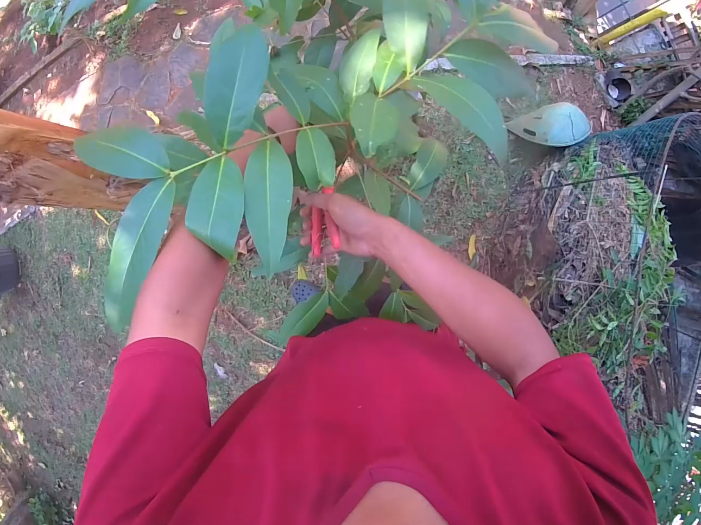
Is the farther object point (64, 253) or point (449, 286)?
point (64, 253)

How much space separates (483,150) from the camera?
147.4 centimetres

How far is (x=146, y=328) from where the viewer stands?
24.8 centimetres

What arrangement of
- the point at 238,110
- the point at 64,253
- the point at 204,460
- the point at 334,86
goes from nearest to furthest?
the point at 204,460, the point at 238,110, the point at 334,86, the point at 64,253

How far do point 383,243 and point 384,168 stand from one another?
0.454ft

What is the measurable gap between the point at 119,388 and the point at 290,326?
0.513 meters

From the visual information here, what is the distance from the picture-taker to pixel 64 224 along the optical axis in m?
1.349

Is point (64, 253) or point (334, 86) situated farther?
point (64, 253)

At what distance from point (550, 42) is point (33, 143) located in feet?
2.467

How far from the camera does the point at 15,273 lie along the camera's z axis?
1.307 metres

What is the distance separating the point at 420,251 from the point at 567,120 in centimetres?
131.2

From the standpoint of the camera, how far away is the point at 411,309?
57.0 centimetres

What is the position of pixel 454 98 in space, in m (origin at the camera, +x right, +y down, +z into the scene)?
(0.099, -0.150, 0.271)

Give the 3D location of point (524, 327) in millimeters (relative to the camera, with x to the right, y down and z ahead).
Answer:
(202, 74, 343)

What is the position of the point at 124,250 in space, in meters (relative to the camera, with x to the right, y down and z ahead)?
(-0.234, -0.012, 0.291)

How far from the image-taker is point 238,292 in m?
1.459

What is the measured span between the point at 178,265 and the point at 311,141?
0.630 ft

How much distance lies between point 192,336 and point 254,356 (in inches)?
52.96

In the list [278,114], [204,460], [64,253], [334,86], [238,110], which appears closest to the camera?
[204,460]

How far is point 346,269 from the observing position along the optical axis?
0.520 meters

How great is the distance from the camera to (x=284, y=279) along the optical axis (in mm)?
1469

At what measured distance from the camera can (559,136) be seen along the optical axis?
1.192m

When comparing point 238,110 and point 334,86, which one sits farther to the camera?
point 334,86
